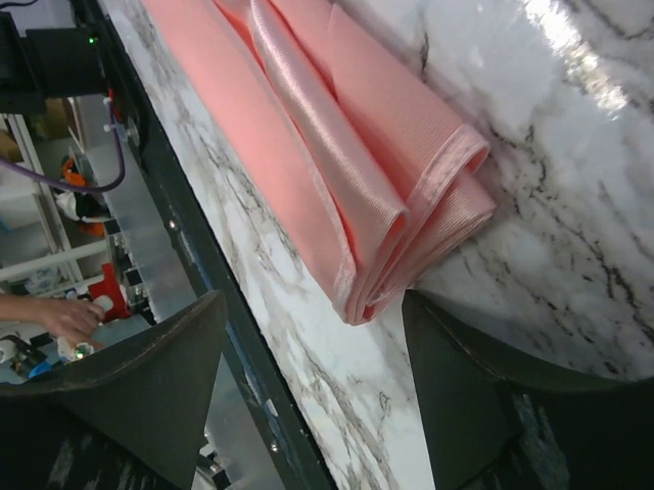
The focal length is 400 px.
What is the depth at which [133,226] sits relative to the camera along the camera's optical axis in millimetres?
656

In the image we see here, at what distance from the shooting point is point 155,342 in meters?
0.10

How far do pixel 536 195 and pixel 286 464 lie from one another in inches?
14.10

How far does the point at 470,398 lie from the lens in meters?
0.08

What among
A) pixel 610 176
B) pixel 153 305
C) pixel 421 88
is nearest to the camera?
pixel 610 176

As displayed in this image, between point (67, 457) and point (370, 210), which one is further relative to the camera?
point (370, 210)

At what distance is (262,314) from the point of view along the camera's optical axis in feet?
0.97

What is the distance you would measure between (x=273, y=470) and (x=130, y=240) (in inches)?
20.49

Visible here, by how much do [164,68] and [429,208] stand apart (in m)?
0.27

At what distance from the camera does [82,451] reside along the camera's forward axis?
0.209 ft

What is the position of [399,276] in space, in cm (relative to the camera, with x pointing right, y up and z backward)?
(2.3, -1.0, -13.2)

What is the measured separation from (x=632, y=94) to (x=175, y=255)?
0.46m

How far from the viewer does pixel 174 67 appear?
0.28 meters

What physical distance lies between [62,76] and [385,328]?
0.40 metres

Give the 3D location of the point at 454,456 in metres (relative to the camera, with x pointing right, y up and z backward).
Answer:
(0.028, -0.048, -0.091)

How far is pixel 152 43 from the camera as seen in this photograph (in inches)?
11.74

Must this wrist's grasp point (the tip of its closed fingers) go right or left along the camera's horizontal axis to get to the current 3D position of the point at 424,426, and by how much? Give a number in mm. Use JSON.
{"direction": "right", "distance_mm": 34}

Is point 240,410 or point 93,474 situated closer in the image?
point 93,474

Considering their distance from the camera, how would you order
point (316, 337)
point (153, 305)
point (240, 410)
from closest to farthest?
point (316, 337) < point (240, 410) < point (153, 305)

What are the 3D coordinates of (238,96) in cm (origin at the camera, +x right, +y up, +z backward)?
(-3.8, 6.2, -16.6)

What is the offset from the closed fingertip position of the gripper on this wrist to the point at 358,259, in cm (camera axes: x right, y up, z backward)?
(1.5, 1.6, 2.7)

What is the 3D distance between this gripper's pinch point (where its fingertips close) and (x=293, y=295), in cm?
9.2

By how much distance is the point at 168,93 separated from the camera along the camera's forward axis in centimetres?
30.5

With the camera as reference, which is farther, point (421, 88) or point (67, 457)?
point (421, 88)

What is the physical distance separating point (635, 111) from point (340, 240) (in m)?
0.08

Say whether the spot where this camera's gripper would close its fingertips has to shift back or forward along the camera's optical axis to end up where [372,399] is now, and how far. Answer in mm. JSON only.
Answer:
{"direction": "forward", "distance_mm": 55}

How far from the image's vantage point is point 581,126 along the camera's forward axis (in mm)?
87
